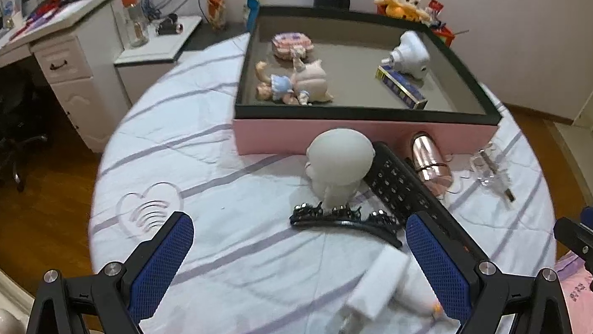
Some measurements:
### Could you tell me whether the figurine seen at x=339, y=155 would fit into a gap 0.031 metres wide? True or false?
false

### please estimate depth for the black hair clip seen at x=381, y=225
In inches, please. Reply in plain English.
The depth of the black hair clip seen at x=381, y=225 is 7.5 inches.

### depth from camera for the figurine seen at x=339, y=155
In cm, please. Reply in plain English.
The figurine seen at x=339, y=155 sits 17.8 centimetres from the camera.

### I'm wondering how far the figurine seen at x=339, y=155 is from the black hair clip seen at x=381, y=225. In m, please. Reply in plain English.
The actual distance between the black hair clip seen at x=381, y=225 and the figurine seen at x=339, y=155 is close to 0.070 metres.

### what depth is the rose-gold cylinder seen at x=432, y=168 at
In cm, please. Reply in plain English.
The camera is separated from the rose-gold cylinder seen at x=432, y=168 by 19.8 centimetres.

